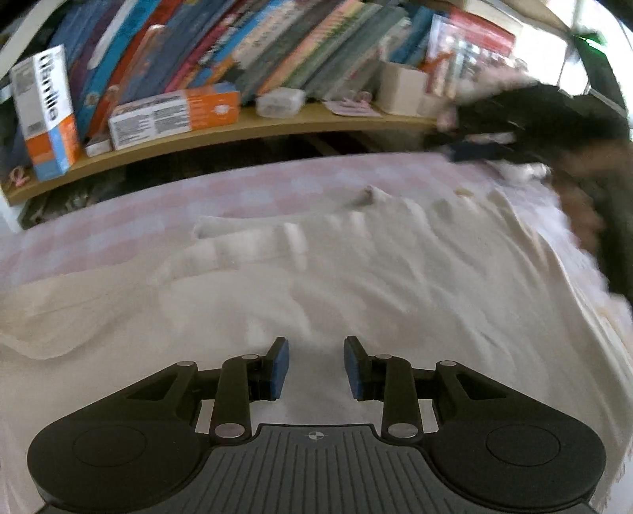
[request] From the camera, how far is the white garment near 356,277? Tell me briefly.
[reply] Close to 21.0 centimeters.
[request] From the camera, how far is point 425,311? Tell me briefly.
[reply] Close to 19.5 centimeters.
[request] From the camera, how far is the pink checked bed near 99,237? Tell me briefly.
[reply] Close to 22.0 centimeters.
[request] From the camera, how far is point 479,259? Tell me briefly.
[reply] Close to 24.1 centimeters.
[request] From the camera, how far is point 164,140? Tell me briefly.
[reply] Close to 26.6 centimeters.
